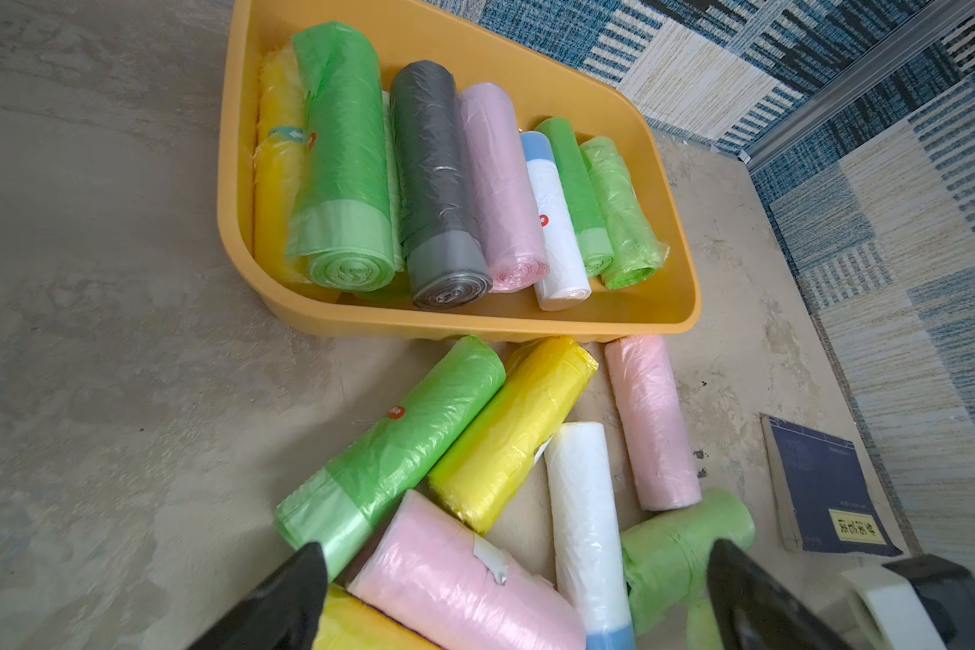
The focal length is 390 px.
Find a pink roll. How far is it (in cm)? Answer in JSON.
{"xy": [435, 576], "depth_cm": 19.2}
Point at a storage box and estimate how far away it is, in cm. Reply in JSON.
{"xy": [412, 32], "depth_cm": 29.8}
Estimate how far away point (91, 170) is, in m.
0.220
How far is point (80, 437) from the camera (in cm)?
17.9
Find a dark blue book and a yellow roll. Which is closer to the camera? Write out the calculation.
Dark blue book: pixel (830, 520), depth: about 42.7 cm
Yellow roll: pixel (477, 477), depth: about 22.6 cm
Compare the depths: 22.6 < 42.7
Answer: yellow roll
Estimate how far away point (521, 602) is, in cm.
20.7
